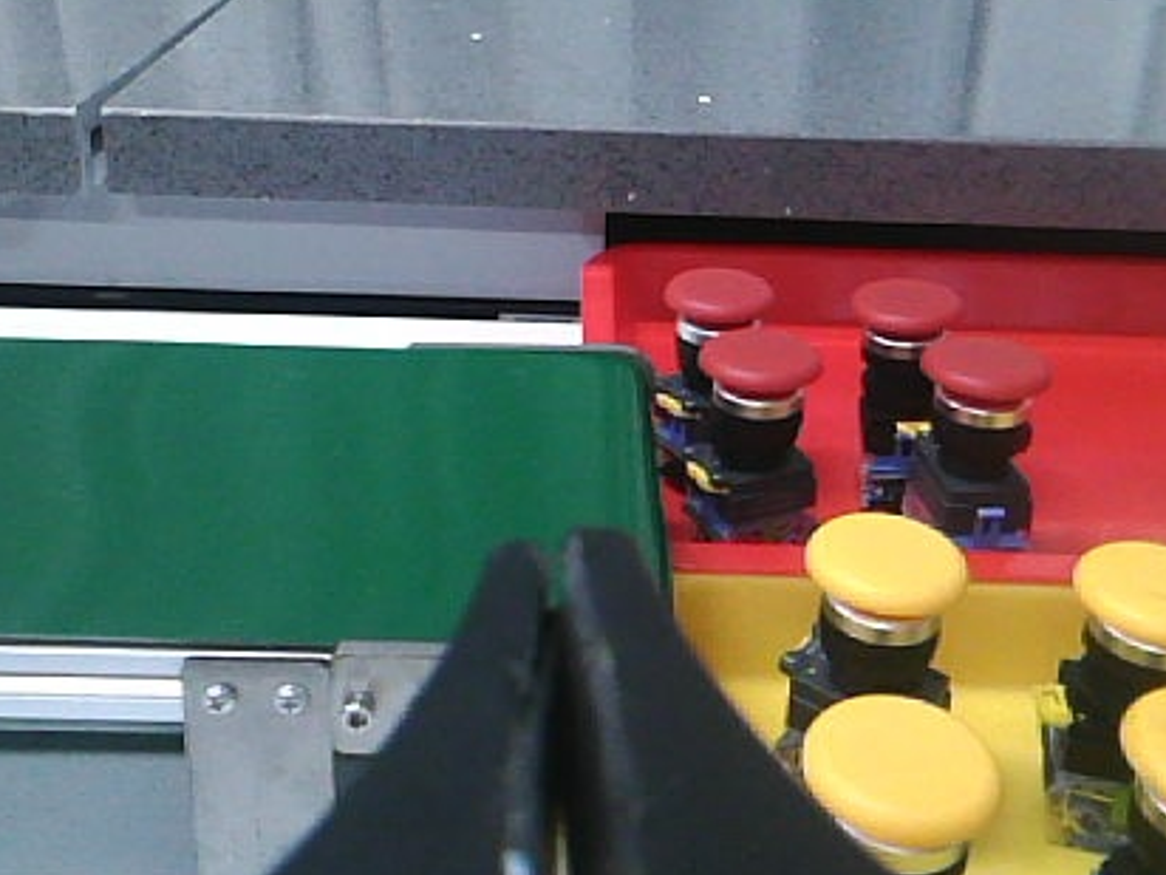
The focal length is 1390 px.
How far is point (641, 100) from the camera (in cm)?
63.3
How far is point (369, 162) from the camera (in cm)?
60.1
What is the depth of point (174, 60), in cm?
67.3
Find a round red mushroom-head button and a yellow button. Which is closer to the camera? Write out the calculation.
Round red mushroom-head button: at (765, 366), depth: about 42.5 cm
Yellow button: at (878, 564), depth: about 33.1 cm
Depths: 33.1 < 42.5
Closer: yellow button
